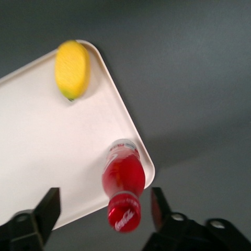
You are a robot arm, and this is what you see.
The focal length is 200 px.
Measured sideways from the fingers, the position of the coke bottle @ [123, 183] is 1.7 cm right.
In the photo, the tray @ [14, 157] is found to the left of the gripper.
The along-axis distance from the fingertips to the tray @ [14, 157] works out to 18.8 cm.
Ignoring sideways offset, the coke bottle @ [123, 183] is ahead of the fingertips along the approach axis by 3.9 cm.
